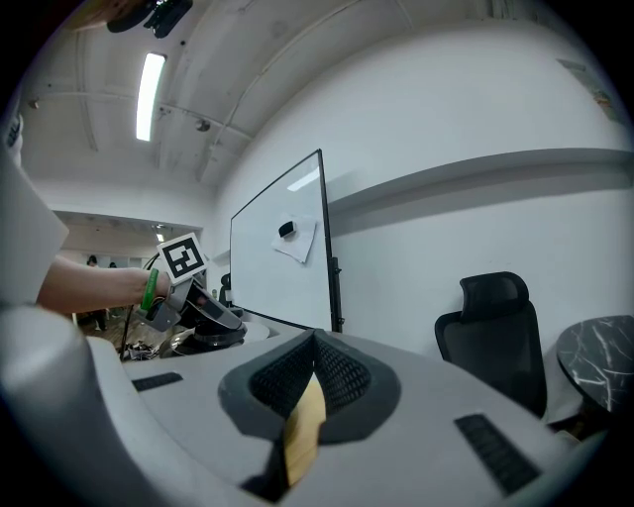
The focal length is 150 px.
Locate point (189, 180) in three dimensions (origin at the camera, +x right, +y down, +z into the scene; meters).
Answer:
(-2.520, -1.499, 2.248)

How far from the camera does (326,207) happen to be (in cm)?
63.6

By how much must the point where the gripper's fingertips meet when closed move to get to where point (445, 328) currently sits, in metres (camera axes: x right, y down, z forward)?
(0.456, 0.199, 0.290)

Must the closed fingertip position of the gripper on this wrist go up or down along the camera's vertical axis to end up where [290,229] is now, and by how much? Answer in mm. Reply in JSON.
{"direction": "up", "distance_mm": 187}

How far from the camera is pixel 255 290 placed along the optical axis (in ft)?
3.266

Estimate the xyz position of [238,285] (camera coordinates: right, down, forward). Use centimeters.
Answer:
(-68.2, 25.7, 120.0)

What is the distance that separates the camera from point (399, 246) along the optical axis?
69.8cm

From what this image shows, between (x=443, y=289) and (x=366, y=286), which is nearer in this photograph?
(x=443, y=289)

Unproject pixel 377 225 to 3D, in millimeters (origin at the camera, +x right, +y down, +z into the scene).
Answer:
(334, -169, 774)

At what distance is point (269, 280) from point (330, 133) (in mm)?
1047

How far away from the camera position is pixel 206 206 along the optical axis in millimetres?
2507

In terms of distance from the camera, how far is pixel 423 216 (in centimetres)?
62.5

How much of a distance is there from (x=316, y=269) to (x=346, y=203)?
0.433 m

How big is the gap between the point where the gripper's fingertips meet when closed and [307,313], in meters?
0.603

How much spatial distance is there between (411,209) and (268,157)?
141.4 centimetres

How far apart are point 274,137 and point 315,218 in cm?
135.5

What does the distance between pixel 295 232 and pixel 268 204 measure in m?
0.360

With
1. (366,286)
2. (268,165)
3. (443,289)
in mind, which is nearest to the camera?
(443,289)

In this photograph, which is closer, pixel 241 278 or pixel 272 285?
pixel 272 285

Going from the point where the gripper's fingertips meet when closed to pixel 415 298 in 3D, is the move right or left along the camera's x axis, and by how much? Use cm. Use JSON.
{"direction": "right", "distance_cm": 48.2}

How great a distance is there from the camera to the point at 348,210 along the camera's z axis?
895 mm

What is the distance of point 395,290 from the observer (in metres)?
0.696

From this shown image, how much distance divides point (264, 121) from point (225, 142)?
0.670 metres

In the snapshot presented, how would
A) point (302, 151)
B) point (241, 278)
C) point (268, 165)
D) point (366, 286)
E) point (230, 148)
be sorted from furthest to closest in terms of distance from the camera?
point (230, 148), point (268, 165), point (241, 278), point (302, 151), point (366, 286)

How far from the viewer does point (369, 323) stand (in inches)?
30.22

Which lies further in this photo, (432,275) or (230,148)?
(230,148)

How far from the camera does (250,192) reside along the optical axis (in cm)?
153.2
